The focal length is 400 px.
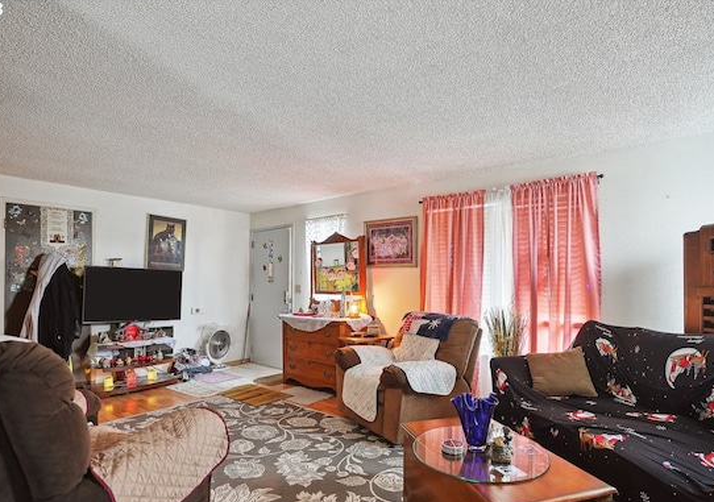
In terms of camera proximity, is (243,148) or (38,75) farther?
(243,148)

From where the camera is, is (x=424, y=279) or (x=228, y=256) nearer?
(x=424, y=279)

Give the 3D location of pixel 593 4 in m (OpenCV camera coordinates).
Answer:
(0.93, -0.96, 1.59)

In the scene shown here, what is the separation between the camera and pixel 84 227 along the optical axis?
483 centimetres

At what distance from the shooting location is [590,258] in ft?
10.8

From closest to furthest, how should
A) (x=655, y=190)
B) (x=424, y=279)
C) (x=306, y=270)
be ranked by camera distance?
1. (x=655, y=190)
2. (x=424, y=279)
3. (x=306, y=270)

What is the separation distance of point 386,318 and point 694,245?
2.94m

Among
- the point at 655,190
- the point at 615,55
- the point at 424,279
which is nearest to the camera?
the point at 615,55

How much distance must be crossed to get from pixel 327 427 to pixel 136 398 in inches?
94.5

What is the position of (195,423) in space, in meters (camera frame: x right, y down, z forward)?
(-0.70, 0.75, 1.72)

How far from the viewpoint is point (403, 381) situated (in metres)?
2.98

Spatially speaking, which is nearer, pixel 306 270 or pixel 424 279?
pixel 424 279

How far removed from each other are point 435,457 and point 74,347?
182 inches

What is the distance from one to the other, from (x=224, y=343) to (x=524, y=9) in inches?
215

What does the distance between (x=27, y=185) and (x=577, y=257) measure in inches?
221

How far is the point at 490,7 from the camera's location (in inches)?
63.3

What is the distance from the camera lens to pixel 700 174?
2.93 m

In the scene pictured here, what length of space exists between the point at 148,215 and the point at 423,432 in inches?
186

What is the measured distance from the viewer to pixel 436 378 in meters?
3.14

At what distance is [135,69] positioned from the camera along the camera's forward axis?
2.12 metres

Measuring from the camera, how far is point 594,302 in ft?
10.7

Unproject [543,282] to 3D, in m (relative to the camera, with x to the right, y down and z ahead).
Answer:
(1.67, 0.29, 3.54)

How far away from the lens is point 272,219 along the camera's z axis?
243 inches
